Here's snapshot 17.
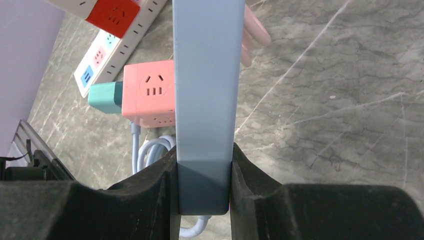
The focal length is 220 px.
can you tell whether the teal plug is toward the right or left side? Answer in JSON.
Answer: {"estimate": "left"}
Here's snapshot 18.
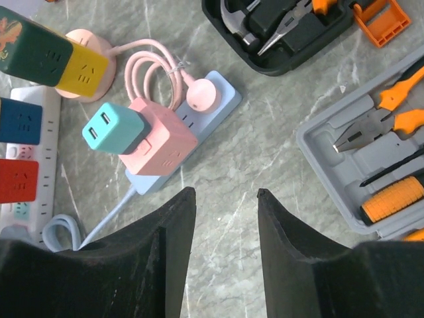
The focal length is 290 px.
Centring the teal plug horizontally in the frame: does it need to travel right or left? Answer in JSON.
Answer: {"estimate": "right"}
